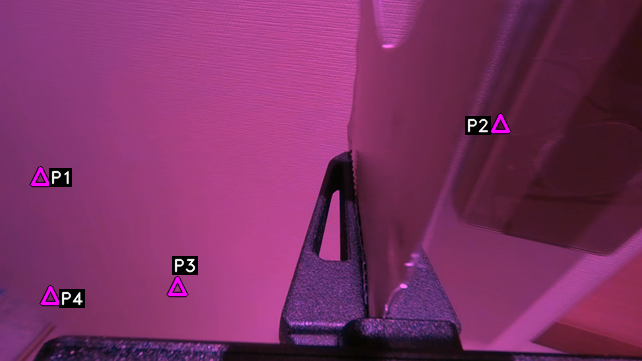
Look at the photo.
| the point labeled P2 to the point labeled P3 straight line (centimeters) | 37 |
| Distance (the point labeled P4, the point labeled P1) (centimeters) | 52 |
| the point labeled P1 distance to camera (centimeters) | 29 |
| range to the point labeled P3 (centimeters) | 37 |
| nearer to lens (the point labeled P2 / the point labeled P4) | point labeled P2 |
